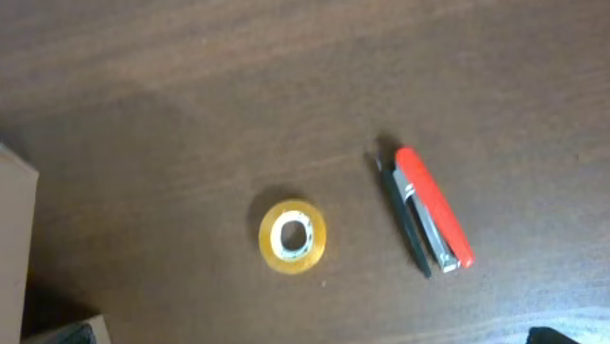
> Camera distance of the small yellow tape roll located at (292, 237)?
The small yellow tape roll located at (292, 237) sits about 14.3 inches away.
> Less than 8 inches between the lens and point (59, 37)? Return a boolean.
false
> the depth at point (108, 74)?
Looks like 15.0 inches.
